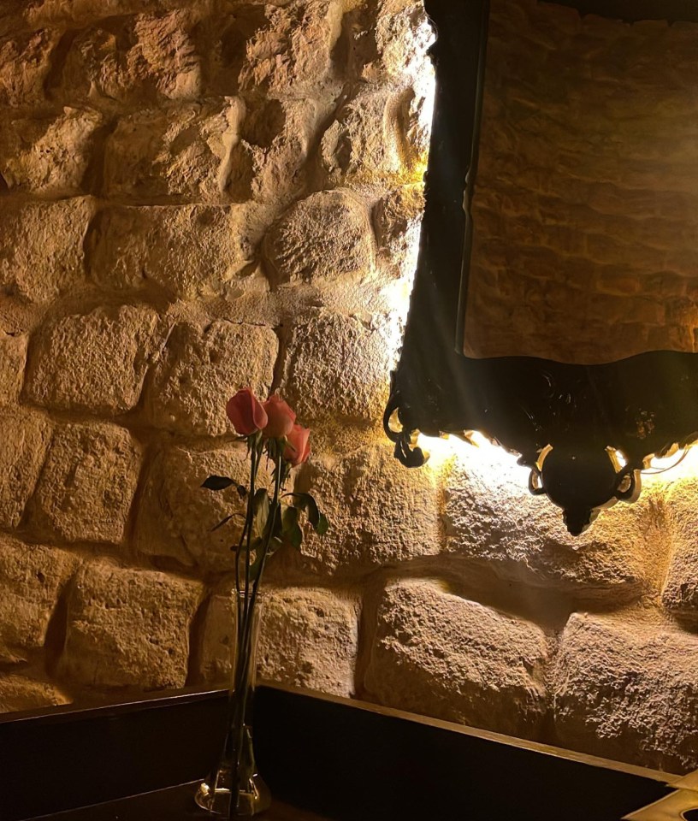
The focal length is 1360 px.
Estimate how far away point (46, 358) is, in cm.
175.3
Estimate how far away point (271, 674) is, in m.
1.59
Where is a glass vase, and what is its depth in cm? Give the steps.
Pixel: (238, 746)
Edge pixels: (231, 818), (243, 595)
Span in the image = √((243 − 231)² + (818 − 595)²) = 223 px
Physical span ≈ 23.1 cm
Depth = focal length × physical span / span in the image = 1360 × 23.1 / 223 = 140.9 cm
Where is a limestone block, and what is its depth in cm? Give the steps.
Pixel: (544, 535)
Edge pixels: (446, 496), (652, 571)
Span in the image = √((652 − 446)² + (571 − 496)²) = 219 px
Physical span ≈ 24.3 cm
Depth = focal length × physical span / span in the image = 1360 × 24.3 / 219 = 150.9 cm
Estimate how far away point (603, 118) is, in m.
1.50
